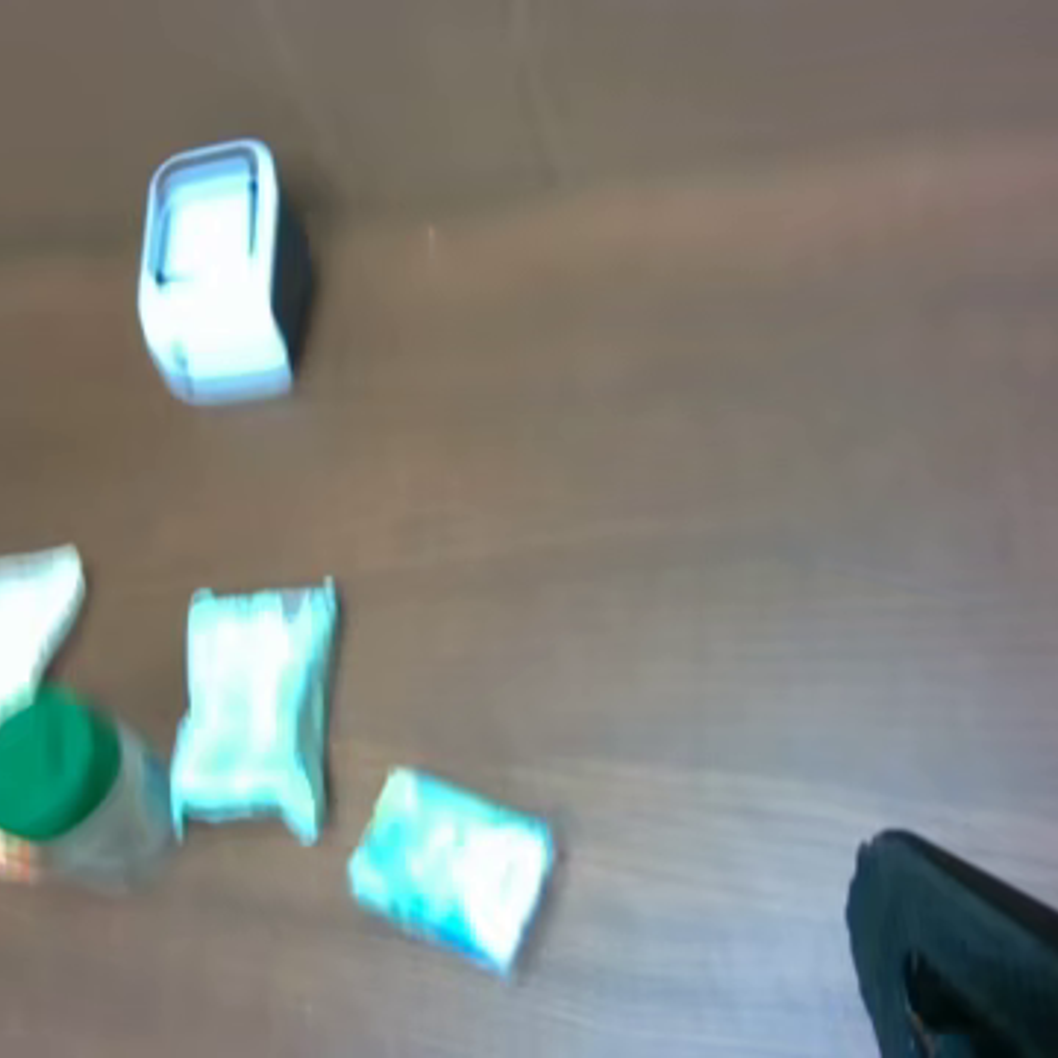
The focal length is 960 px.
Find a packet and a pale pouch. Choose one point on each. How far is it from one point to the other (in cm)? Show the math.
Packet: pixel (454, 856), depth ≈ 37.6 cm
Pale pouch: pixel (251, 736), depth ≈ 43.9 cm
Gap across the image ≈ 9.6 cm
Depth gap = 43.9 - 37.6 = 6.3 cm
Straight-line distance = sqrt(gap across the image^2 + depth gap^2) = sqrt(9.6^2 + 6.3^2) = 11.5 cm
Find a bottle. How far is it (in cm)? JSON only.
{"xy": [69, 783], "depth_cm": 39.3}
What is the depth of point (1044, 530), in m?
0.395
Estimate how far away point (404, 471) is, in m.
0.526
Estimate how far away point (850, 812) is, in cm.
36.7
